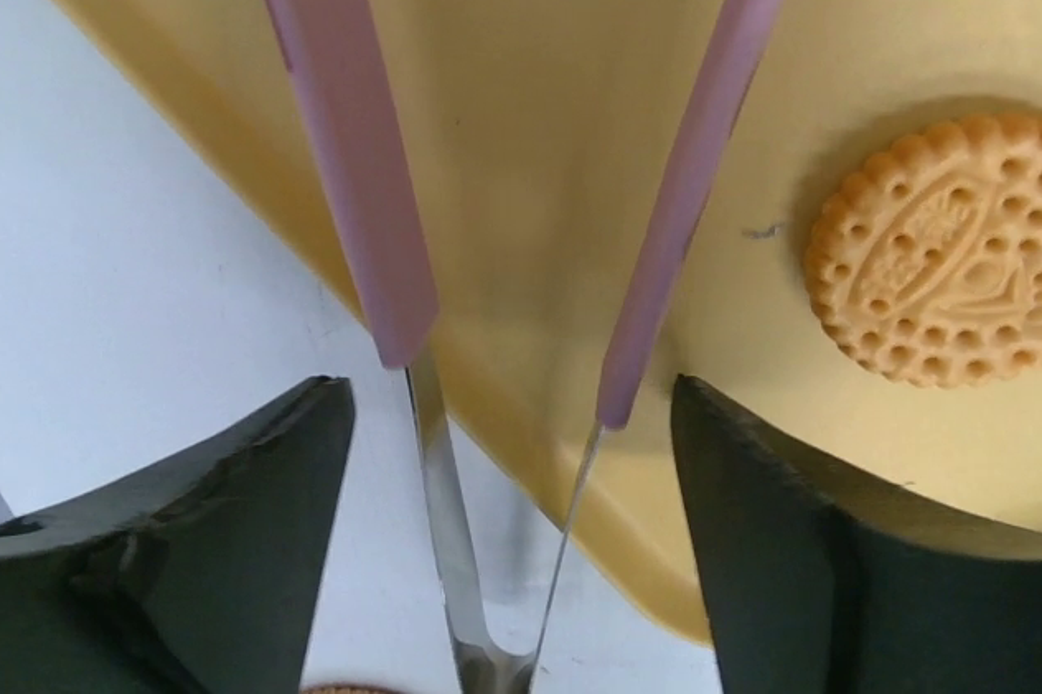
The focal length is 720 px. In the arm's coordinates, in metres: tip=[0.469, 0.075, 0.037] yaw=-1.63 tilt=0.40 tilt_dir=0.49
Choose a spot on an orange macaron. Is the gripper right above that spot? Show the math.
Orange macaron: pixel (975, 248)
Spot straight below the gripper: (521, 361)
Gap right in the image: about 0.077 m
Gap up in the image: about 0.043 m
Image right, in the arm's axes = (cos(yaw), sin(yaw)) = (cos(-1.63), sin(-1.63)) = (-0.059, -0.998)
Image up, in the arm's axes = (-sin(yaw), cos(yaw)) = (0.998, -0.059)
Move = gap right * image right + gap up * image up = 0.077 * (-0.059, -0.998) + 0.043 * (0.998, -0.059) = (0.038, -0.079) m
New position = tip + move = (0.469, 0.075) + (0.038, -0.079) = (0.507, -0.004) m
Distance to move = sqrt(0.038^2 + (-0.079)^2) = 0.088 m
Lined up (within 0.02 m)? 0.088 >= 0.02, so no
